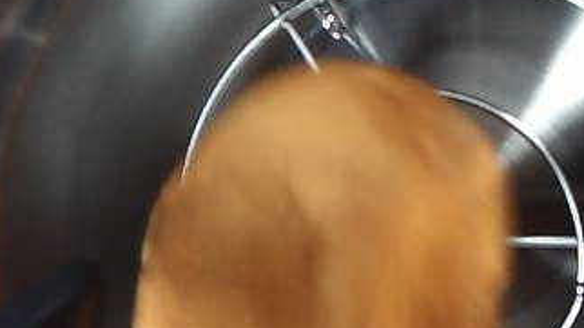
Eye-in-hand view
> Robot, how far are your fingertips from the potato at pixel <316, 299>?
about 14 millimetres
